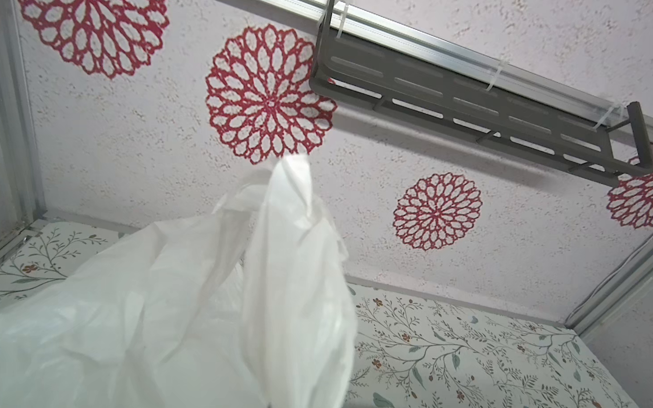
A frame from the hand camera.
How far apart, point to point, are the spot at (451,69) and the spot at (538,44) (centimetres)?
14.4 centimetres.
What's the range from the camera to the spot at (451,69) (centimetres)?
43.4 centimetres.
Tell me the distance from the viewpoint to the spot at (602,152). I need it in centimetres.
48.3 centimetres.
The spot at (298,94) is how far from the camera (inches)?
18.5 inches.
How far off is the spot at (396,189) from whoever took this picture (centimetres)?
57.4 centimetres.
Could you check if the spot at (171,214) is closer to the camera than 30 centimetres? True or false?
False.
